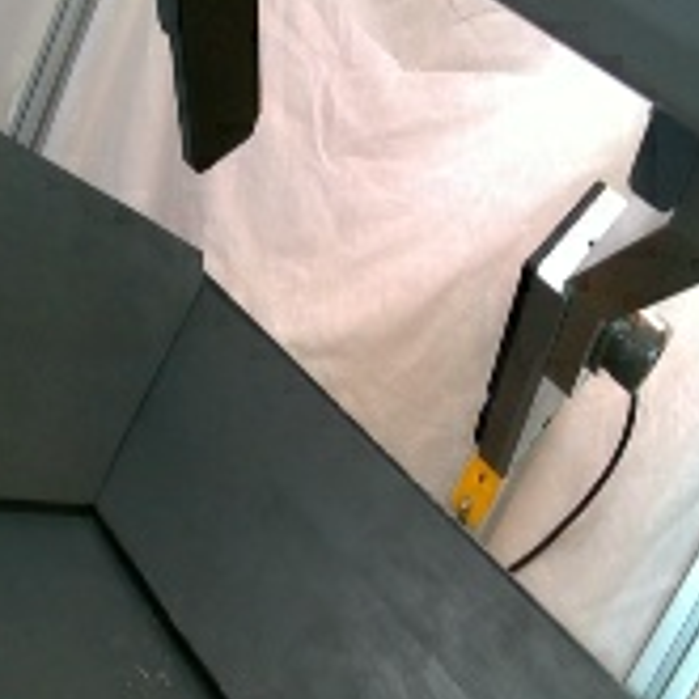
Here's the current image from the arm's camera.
**Question:** Identify the one closer to the camera: point x=612, y=417 or point x=209, y=61.
**Answer:** Point x=209, y=61.

**Question:** Point x=510, y=36 nearer to the lens than point x=362, y=684? Reply YES or NO.
**Answer:** NO.

**Question:** Let me know the depth of point x=247, y=607. In millimeters, please.
**Answer:** 465 mm.

**Question:** How far away from the viewer does point x=548, y=603 sit (millimeters)?
**Answer:** 570 mm.

